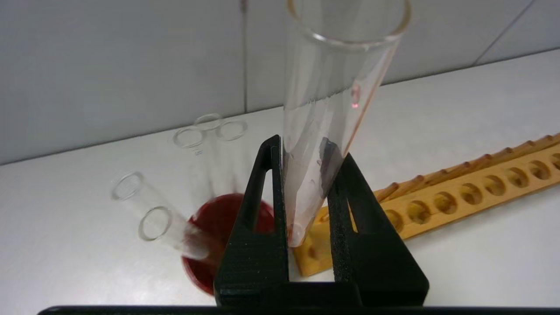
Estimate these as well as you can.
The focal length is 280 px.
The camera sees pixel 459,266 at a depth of 31.7 centimetres.
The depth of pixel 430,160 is 37.8 centimetres.
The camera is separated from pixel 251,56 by 30.5 centimetres.
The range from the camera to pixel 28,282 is 27.6 centimetres.
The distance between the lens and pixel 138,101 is 31.1 centimetres.
